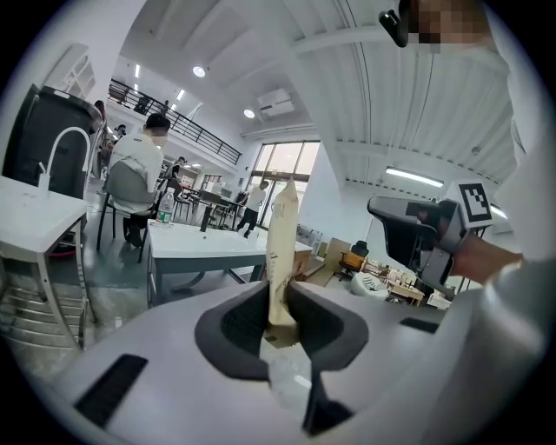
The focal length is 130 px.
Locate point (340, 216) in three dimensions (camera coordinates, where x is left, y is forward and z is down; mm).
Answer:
(-1992, 3930, -82)

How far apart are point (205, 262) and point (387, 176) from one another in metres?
4.00

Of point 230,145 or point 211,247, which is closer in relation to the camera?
point 211,247

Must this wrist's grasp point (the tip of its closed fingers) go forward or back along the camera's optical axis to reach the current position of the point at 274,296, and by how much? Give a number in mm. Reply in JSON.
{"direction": "back", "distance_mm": 20}

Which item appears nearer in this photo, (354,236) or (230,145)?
(354,236)

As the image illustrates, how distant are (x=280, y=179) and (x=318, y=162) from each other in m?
1.81

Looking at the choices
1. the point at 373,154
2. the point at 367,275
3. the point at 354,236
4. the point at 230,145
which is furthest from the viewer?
the point at 230,145

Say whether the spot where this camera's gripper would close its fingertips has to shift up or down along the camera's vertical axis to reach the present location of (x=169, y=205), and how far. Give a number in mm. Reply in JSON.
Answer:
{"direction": "up", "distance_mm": 117}

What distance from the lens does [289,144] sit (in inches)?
224.64

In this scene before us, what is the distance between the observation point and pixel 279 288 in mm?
93

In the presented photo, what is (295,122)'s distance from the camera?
15.704ft

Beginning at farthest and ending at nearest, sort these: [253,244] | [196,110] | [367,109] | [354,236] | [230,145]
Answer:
[230,145], [196,110], [354,236], [367,109], [253,244]

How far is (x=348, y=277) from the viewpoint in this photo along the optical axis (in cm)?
323.5

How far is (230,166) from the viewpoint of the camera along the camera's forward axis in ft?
20.52

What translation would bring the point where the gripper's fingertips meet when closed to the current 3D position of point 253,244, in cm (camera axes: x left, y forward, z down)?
(18.5, 83.8, 13.3)

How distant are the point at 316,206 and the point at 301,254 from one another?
3090 mm

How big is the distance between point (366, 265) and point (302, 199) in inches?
115.73

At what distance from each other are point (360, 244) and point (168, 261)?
4.14 metres

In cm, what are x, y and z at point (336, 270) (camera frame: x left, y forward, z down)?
(-171.5, 346.7, 148.7)

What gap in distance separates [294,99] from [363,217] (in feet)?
16.23

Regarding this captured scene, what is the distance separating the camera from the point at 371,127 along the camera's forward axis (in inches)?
62.17

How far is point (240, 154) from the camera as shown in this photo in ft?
22.00

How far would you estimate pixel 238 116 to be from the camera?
18.162 feet

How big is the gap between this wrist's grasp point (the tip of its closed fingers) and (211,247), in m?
0.62

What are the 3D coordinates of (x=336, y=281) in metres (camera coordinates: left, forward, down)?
(-1.465, 2.909, 1.529)

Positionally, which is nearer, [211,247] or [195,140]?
[211,247]

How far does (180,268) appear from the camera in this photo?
1.514 ft
